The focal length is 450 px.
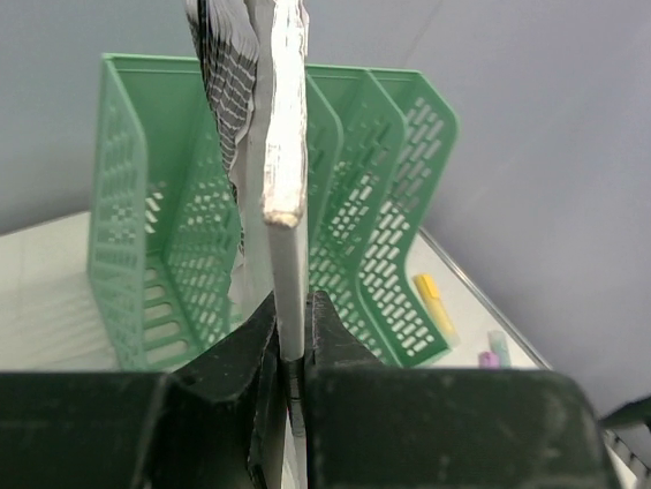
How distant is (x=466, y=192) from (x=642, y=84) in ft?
0.911

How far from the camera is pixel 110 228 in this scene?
0.369 meters

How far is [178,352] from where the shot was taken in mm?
475

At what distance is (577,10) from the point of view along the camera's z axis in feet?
1.910

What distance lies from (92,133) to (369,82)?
289 mm

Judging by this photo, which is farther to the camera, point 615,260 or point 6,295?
point 615,260

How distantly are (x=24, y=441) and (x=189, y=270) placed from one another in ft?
1.494

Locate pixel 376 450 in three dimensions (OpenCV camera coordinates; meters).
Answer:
(0.003, 0.014, 0.030)

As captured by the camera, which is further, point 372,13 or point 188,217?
point 372,13

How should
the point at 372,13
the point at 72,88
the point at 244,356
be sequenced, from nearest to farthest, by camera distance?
the point at 244,356
the point at 72,88
the point at 372,13

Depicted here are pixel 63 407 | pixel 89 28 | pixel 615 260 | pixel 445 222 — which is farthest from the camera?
pixel 445 222

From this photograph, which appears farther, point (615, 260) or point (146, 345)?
point (615, 260)

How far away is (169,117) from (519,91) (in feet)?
1.698

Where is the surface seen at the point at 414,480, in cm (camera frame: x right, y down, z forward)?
(0.6, 1.5, 2.9)

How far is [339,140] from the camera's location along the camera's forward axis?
368 millimetres

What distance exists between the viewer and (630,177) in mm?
603

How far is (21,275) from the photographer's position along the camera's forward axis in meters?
0.455

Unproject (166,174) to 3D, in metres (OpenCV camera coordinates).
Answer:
(-0.147, -0.065, 0.416)

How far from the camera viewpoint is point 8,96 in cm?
37.5

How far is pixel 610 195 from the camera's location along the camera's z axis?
24.62 inches

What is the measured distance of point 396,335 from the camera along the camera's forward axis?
59.2 cm

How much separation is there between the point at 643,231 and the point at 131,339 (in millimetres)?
646

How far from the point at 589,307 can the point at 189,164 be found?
62.1 cm
